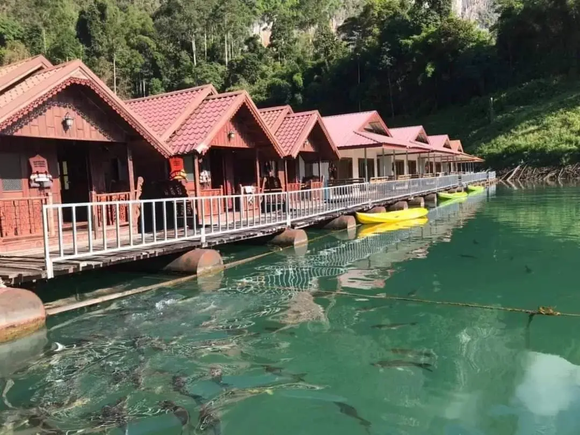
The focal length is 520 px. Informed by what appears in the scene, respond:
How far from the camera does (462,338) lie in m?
7.57

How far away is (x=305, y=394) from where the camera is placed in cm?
585

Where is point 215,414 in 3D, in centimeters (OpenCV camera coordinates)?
(-78, 204, 538)

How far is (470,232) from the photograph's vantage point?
19234 mm

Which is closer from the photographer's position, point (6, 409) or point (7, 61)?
point (6, 409)

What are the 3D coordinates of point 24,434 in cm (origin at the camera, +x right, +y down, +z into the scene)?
(-254, 208, 498)

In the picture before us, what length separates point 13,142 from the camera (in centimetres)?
1118

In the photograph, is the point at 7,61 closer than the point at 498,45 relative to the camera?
Yes

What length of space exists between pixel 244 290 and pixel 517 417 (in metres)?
6.46

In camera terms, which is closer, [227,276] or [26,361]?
[26,361]

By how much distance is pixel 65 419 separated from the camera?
17.3ft

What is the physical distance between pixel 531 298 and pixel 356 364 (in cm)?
468

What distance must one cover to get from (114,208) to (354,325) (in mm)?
7398

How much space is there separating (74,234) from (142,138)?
493cm

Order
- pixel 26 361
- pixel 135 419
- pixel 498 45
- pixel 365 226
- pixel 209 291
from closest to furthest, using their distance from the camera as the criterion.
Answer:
1. pixel 135 419
2. pixel 26 361
3. pixel 209 291
4. pixel 365 226
5. pixel 498 45

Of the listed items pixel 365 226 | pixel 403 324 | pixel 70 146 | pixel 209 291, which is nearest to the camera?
pixel 403 324

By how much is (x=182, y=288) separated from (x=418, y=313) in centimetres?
485

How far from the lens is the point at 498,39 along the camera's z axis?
75.8 metres

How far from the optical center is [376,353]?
7.00m

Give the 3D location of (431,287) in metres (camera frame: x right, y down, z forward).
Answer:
(2.93, 1.45, 10.74)

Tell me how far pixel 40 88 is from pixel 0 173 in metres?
2.17

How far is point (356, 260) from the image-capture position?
1415cm

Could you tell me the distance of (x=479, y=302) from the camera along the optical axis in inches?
373
